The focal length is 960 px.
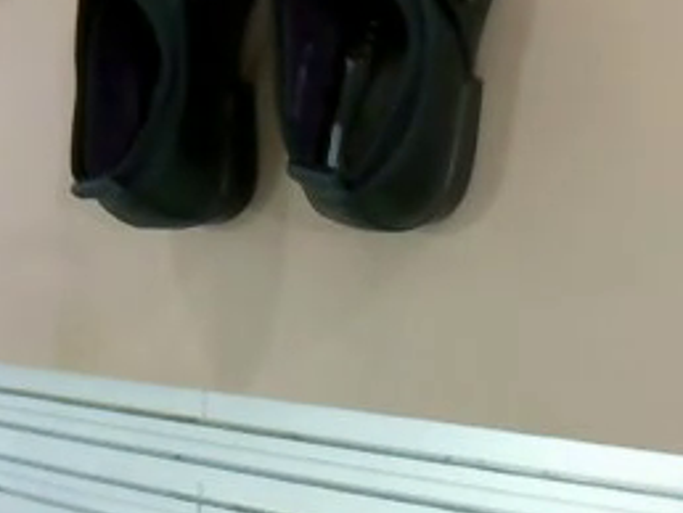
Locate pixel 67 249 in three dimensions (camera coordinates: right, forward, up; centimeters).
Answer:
(-17.0, 58.6, 0.7)

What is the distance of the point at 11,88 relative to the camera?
613 mm

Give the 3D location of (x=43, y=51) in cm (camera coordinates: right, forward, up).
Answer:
(-18.9, 59.7, 13.6)

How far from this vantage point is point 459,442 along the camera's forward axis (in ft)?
1.98

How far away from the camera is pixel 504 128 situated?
0.45 metres

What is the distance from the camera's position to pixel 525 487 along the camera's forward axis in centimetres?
58.2

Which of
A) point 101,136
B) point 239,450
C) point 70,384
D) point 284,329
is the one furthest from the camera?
point 70,384

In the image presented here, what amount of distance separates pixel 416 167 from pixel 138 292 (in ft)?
0.73

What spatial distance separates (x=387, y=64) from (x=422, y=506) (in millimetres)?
306

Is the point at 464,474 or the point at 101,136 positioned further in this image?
the point at 464,474

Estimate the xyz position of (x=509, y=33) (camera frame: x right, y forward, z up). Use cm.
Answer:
(8.0, 45.1, 10.8)

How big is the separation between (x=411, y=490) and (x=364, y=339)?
175mm

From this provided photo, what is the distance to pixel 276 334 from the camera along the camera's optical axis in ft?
1.68

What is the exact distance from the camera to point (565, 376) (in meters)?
0.44

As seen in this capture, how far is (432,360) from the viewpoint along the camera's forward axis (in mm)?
469

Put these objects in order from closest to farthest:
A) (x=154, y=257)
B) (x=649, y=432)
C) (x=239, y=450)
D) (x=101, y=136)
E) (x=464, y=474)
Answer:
(x=649, y=432) < (x=101, y=136) < (x=154, y=257) < (x=464, y=474) < (x=239, y=450)

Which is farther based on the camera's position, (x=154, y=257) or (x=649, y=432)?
(x=154, y=257)

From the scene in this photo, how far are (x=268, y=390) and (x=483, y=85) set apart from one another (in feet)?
0.64

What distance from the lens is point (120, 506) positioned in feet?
2.44

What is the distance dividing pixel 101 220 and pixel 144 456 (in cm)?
23.7

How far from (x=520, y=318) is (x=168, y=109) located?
0.624 ft

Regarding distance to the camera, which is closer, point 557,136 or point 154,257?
point 557,136

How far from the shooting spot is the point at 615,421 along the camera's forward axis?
0.42 metres
